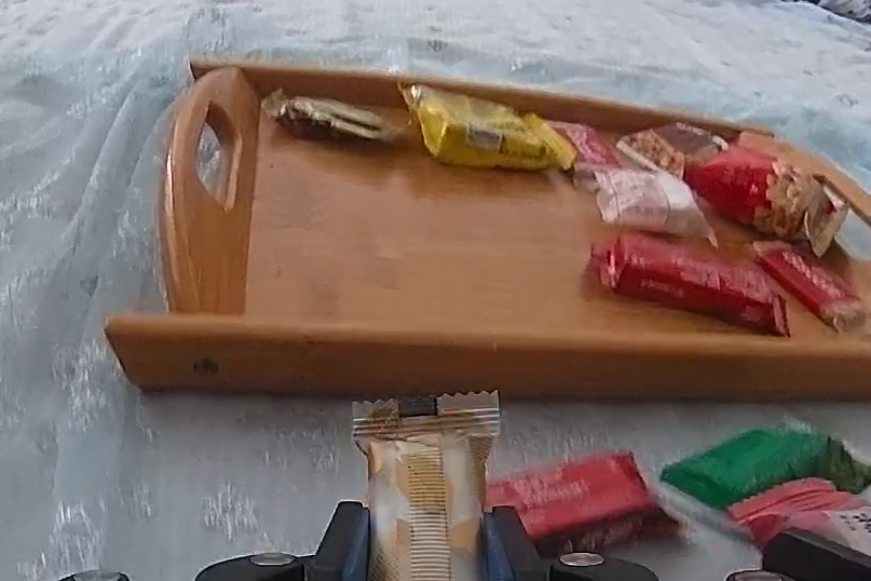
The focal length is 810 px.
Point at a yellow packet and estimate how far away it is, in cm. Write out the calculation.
Location: (487, 130)
Edge pixels: (413, 120), (576, 155)
Span in the image = √((576 − 413)² + (155 − 120)²) = 167 px
Real span ≈ 8.4 cm
Distance = focal length × real span ÷ span in the image = 810 × 8.4 ÷ 167 = 40.7 cm
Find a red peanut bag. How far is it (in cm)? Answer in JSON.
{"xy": [762, 194], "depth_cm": 37.8}
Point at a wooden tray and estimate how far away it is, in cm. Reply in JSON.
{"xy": [395, 286], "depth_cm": 30.0}
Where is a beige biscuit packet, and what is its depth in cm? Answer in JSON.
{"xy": [424, 513], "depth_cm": 14.4}
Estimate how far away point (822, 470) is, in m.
0.23
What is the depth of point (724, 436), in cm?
26.9
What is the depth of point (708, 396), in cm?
28.1
